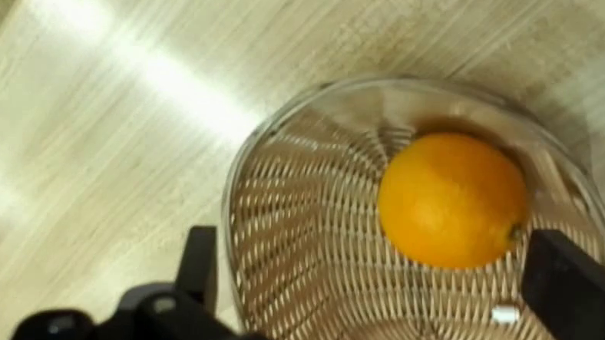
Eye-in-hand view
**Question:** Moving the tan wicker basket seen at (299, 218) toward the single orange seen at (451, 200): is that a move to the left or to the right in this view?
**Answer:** Right.

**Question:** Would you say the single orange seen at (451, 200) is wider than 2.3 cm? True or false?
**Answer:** True.

